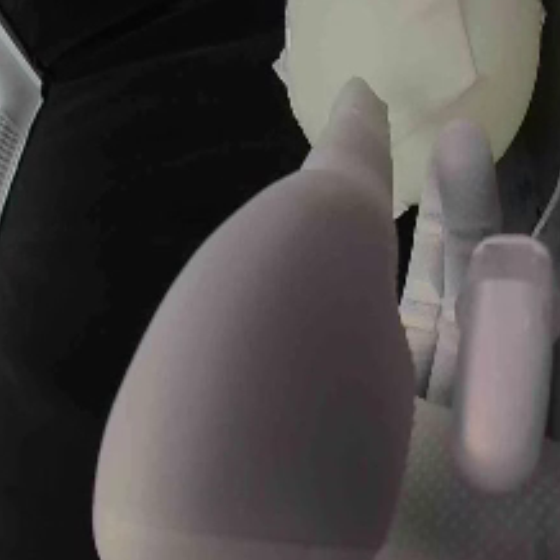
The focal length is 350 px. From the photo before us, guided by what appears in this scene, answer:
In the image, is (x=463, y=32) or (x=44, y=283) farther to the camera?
(x=44, y=283)

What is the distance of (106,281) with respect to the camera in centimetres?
89.4

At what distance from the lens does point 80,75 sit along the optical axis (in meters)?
1.258

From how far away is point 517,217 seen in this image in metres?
0.227

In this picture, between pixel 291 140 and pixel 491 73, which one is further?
pixel 291 140

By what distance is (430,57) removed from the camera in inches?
4.75

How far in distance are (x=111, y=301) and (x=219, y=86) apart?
0.570 m

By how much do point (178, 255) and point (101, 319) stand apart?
25.4 cm

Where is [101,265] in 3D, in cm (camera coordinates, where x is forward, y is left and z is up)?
(91.7, 49.2, 2.2)

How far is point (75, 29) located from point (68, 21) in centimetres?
4.2

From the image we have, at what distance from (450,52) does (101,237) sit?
3.324 feet

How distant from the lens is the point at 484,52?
0.115 m

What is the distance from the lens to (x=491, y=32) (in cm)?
11.2

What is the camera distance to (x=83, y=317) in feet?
2.903

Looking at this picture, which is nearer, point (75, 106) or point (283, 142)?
point (283, 142)

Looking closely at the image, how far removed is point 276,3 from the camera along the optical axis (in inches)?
38.56

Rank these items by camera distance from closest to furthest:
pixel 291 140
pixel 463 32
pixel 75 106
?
pixel 463 32 → pixel 291 140 → pixel 75 106

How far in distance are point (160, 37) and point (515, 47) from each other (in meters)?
1.292

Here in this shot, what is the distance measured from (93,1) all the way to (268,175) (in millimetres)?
950

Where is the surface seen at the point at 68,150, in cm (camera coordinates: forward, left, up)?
(113.3, 78.0, 34.6)

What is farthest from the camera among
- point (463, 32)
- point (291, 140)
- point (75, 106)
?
point (75, 106)

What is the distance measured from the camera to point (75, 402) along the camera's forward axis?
0.818 metres

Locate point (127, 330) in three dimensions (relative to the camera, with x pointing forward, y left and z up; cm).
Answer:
(82.8, 37.3, -10.1)
